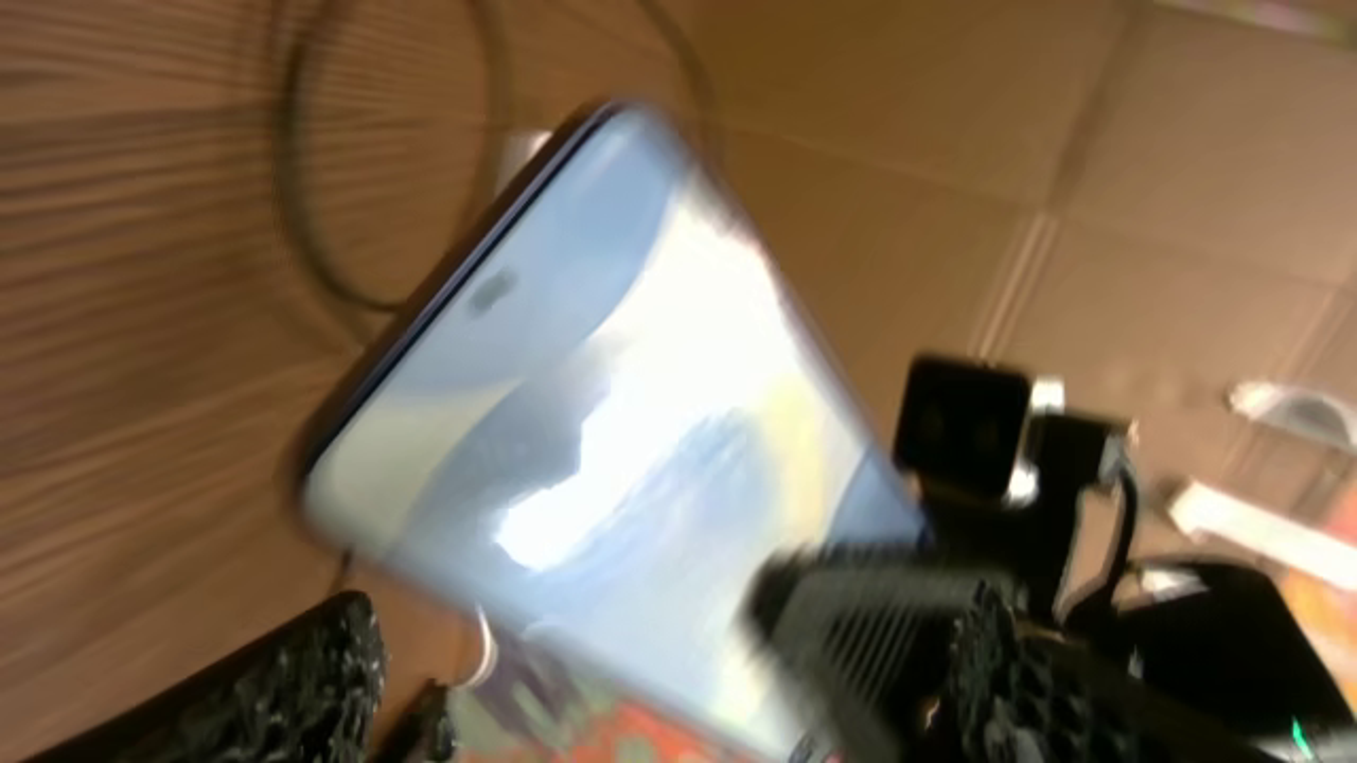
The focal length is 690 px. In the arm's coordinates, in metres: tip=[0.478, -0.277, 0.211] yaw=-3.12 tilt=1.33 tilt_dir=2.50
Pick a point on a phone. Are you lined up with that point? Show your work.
Phone: pixel (590, 437)
Going straight down, the gripper lands at: (480, 559)
Offset right in the picture ≈ 0.023 m
Offset up in the picture ≈ 0.000 m
Picture right, in the arm's axes = (cos(yaw), sin(yaw)) = (cos(-3.12), sin(-3.12)) = (-1.000, -0.022)
Picture up, in the arm's axes = (-sin(yaw), cos(yaw)) = (0.022, -1.000)
Move = offset right × picture right + offset up × picture up = 0.023 × (-1.000, -0.022) + 0.000 × (0.022, -1.000) = (-0.023, -0.001) m
Goal = tip + move = (0.478, -0.277) + (-0.023, -0.001) = (0.455, -0.278) m
Distance to move = √((-0.023)² + (-0.001)²) = 0.023 m
Lined up (within 0.02 m)? 0.023 ≥ 0.02, so no
